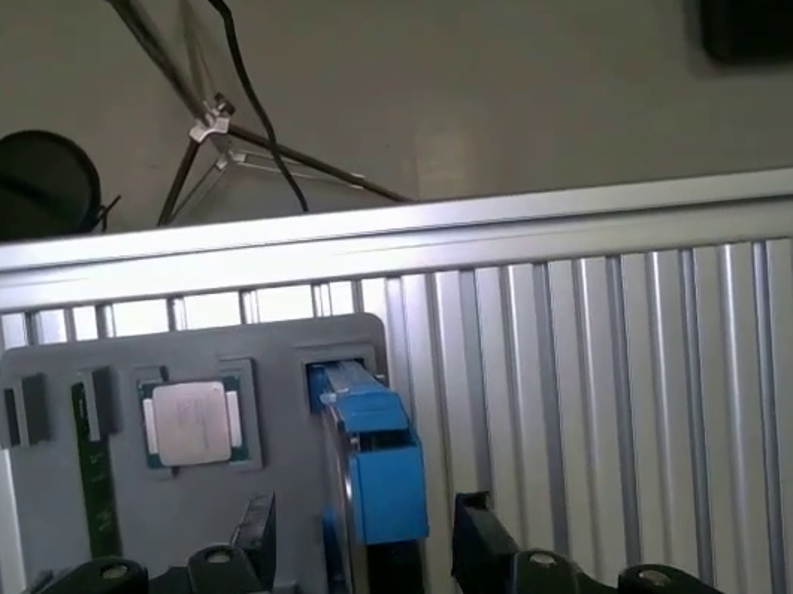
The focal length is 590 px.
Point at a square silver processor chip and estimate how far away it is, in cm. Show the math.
Pixel: (190, 412)
Edge pixels: (185, 382), (191, 464)
Apparent span = √((191 − 185)² + (464 − 382)²) = 82 px
True span ≈ 4.2 cm
Distance from the camera = focal length × true span ÷ apparent span = 590 × 4.2 ÷ 82 = 30.2 cm
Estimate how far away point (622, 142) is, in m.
1.11
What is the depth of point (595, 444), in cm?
32.4
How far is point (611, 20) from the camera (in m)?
1.11
